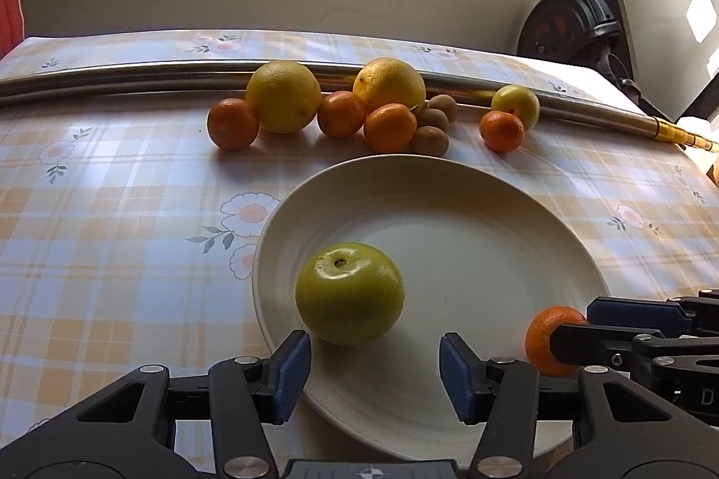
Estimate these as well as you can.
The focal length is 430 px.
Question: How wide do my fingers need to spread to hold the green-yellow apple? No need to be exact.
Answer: 0.05 m

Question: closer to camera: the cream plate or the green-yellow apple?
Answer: The green-yellow apple

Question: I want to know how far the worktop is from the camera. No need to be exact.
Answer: 0.22 m

